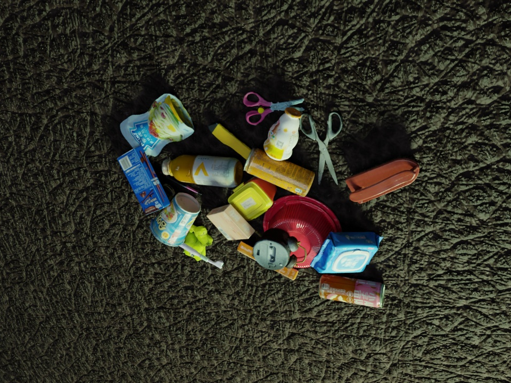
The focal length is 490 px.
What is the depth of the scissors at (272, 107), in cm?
100.7
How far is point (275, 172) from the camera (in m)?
1.016
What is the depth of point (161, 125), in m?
1.110
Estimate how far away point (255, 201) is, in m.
1.053
